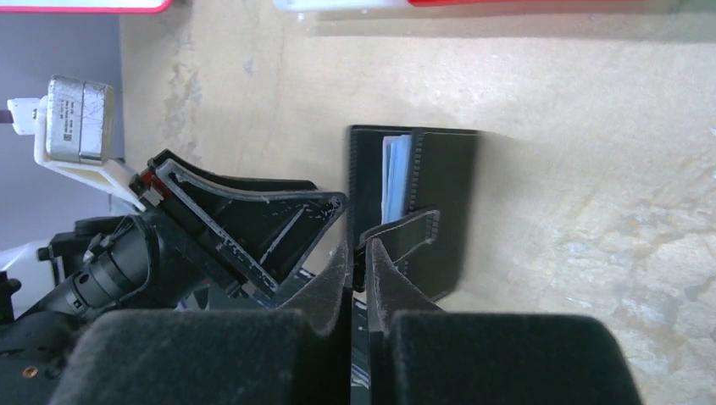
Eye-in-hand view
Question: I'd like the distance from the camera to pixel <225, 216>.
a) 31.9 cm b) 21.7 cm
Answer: b

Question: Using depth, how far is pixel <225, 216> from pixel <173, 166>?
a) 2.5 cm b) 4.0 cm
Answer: b

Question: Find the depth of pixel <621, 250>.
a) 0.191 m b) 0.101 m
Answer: a

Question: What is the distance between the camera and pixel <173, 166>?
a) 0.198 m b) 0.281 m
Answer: a

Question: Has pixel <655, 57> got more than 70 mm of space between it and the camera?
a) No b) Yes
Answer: b

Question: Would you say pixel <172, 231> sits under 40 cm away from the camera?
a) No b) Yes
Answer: b

